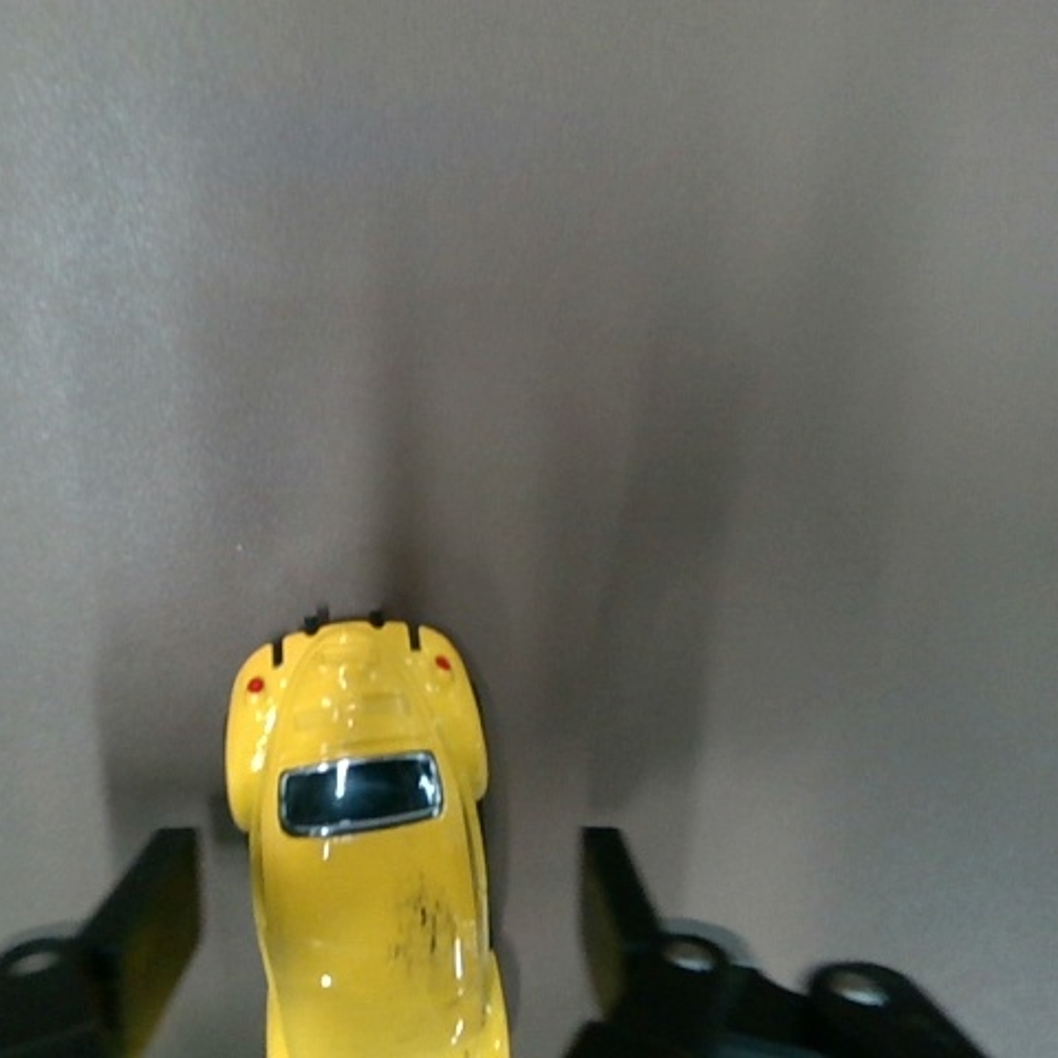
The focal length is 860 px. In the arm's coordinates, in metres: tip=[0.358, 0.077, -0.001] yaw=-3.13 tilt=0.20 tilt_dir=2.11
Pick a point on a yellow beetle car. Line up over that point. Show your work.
Yellow beetle car: pixel (355, 739)
Going straight down, the gripper lands at: (389, 861)
Error right in the image ≈ -0.006 m
Error up in the image ≈ 0.035 m
Image right, in the arm's axes = (cos(yaw), sin(yaw)) = (cos(-3.13), sin(-3.13)) = (-1.000, -0.012)
Image up, in the arm's axes = (-sin(yaw), cos(yaw)) = (0.012, -1.000)
Move = error right × image right + error up × image up = -0.006 × (-1.000, -0.012) + 0.035 × (0.012, -1.000) = (0.006, -0.035) m
Goal = tip + move = (0.358, 0.077) + (0.006, -0.035) = (0.364, 0.042) m
Distance to move = √(0.006² + (-0.035)²) = 0.036 m
Lined up to begin with (within 0.02 m)? 0.036 ≥ 0.02, so no
